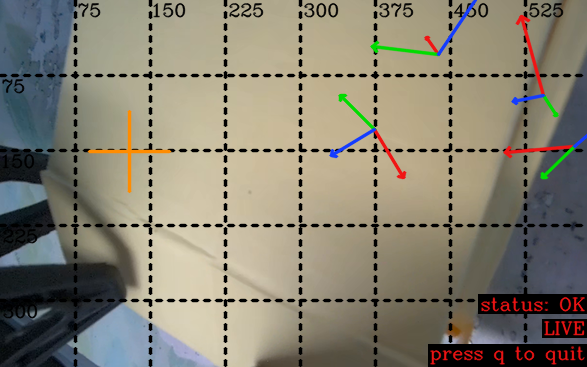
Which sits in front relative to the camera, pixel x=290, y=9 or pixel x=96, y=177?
That would be pixel x=290, y=9.
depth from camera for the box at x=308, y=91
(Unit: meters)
0.078 m or so.
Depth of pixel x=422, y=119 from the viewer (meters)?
It's about 0.064 m away.
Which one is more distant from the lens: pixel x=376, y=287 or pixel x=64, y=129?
Pixel x=64, y=129 lies farther out.
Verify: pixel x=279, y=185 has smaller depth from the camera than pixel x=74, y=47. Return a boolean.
true
